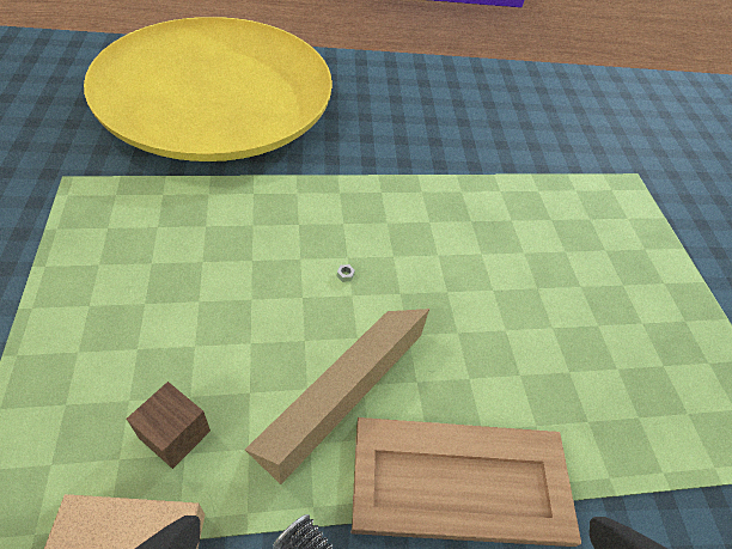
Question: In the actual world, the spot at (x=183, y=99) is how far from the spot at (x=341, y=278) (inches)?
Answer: 10.9 inches.

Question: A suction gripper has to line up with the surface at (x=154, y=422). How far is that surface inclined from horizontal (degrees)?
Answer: 0°.

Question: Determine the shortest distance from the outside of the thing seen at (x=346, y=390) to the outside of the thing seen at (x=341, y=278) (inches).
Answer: 1.6 inches.

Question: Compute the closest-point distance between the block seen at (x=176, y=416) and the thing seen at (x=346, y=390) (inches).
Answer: 1.0 inches.

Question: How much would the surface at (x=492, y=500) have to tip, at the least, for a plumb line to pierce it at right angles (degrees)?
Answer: 0°.

